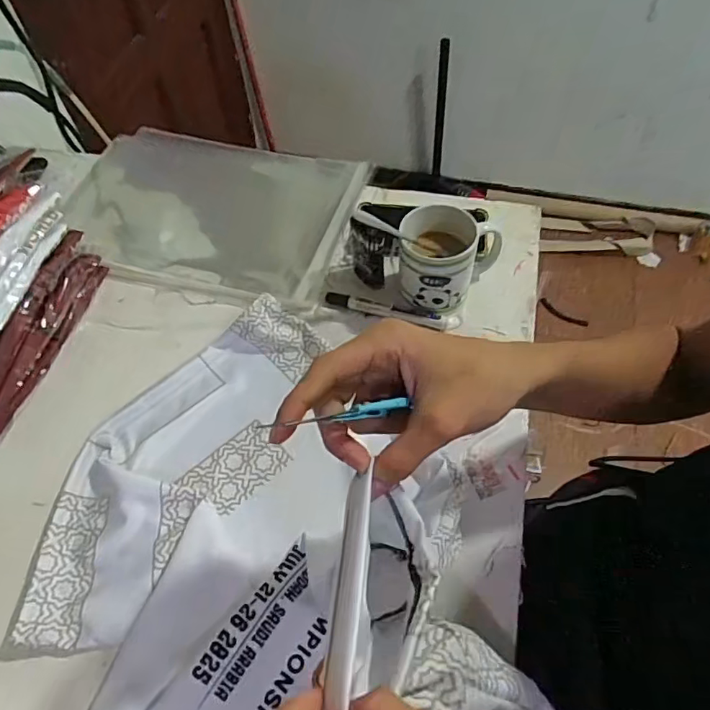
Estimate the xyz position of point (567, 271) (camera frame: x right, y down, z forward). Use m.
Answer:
(0.694, -0.272, 1.728)

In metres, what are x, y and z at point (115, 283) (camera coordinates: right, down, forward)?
(-0.289, -0.086, 0.636)

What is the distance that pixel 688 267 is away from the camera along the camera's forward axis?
1.718 meters

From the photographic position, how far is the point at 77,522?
48.9 centimetres

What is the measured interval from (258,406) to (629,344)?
35.1cm

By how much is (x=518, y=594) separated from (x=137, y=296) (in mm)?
518

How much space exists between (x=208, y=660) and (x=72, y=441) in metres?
0.265

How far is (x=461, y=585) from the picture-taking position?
0.444m

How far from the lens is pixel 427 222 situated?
0.568m

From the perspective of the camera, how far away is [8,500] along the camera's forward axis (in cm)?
51.1

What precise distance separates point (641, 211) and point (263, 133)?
4.394ft

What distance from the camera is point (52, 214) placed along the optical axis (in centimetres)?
56.7

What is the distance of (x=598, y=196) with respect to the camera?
6.162ft

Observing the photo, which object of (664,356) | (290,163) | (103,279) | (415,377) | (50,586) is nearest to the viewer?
(415,377)

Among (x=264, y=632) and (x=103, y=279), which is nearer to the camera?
(x=264, y=632)

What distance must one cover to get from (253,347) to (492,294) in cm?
28.5

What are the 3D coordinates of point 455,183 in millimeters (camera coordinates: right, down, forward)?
(365, -625, 1920)

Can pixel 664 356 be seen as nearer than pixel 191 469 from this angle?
Yes

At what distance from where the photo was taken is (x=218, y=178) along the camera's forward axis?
0.860 m

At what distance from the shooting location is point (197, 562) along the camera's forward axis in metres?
0.461

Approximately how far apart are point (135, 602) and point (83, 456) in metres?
0.158

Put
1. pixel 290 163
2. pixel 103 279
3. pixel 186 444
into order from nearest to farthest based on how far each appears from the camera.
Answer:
pixel 186 444 < pixel 103 279 < pixel 290 163

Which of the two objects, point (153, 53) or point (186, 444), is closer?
point (186, 444)
